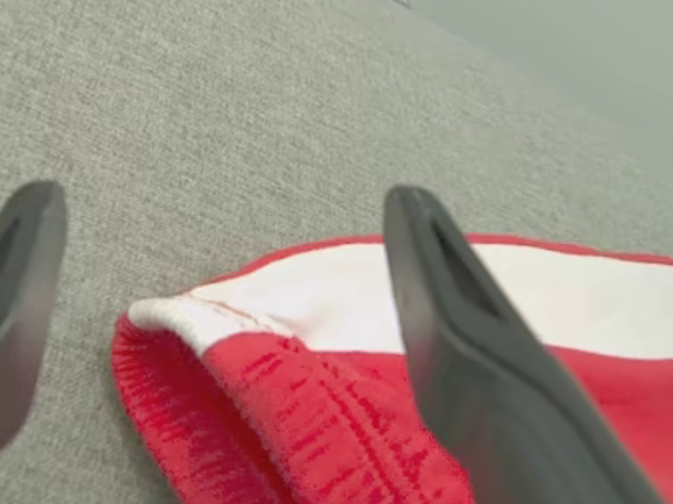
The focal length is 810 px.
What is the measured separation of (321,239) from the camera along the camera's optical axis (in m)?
0.216

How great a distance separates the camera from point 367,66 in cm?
29.1

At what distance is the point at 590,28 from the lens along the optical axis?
700 millimetres

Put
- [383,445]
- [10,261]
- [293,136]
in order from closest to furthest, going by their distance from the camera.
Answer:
[10,261] < [383,445] < [293,136]

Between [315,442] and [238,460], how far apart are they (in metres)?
0.018

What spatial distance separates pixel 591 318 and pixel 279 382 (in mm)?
139

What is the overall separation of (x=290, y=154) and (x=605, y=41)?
560mm

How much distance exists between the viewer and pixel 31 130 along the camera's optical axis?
6.99 inches

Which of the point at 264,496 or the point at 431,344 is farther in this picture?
the point at 264,496

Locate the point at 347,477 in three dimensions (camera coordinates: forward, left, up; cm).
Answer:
(13.6, -0.1, -3.6)

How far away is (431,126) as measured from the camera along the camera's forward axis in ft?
0.941

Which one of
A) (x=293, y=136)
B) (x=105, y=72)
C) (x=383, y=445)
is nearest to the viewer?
(x=383, y=445)

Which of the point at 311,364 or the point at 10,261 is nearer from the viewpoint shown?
the point at 10,261

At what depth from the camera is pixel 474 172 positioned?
0.927 ft

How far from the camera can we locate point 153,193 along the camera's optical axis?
0.189 meters

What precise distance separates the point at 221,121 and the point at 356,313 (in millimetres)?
72

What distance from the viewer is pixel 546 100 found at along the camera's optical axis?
383 millimetres

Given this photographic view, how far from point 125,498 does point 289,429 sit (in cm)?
3.4

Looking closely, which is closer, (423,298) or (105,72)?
(423,298)

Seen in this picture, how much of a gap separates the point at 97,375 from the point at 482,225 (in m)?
0.146

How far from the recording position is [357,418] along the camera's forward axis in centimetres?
14.0

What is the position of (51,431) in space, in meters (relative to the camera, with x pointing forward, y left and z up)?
(0.144, 0.052, -0.033)

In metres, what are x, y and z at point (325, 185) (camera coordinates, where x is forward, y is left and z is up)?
(0.229, 0.003, 0.019)
